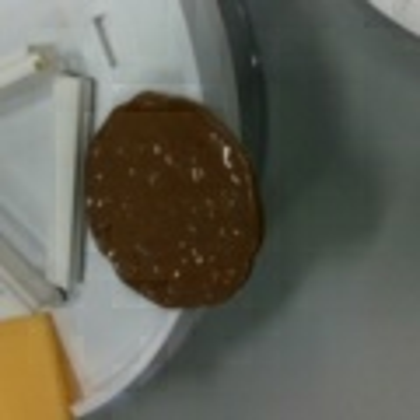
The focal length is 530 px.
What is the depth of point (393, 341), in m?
0.26
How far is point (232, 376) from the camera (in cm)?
29.5
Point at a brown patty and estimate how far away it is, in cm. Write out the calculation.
Location: (173, 197)
Edges: (175, 99), (175, 306)
Span in the image = 306 - 99 = 207 px
True span ~ 6.9 cm
Depth = focal length * true span / span in the image = 530 * 6.9 / 207 = 17.7 cm
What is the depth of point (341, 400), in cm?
27.7
